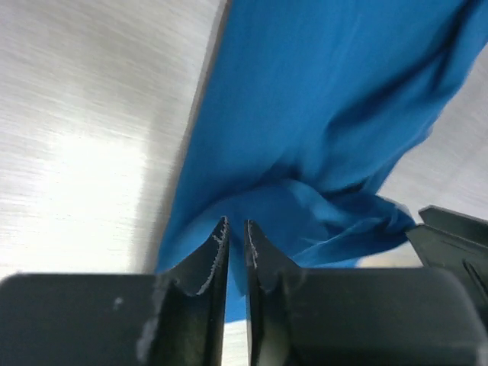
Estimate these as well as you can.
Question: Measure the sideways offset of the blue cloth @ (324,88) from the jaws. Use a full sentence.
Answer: The left/right gap between the gripper fingers and the blue cloth @ (324,88) measures 56mm to the right.

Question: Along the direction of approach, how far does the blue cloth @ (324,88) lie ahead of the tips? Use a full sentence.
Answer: Depth-wise, along the approach, the blue cloth @ (324,88) lies in front of the fingers by 91mm.

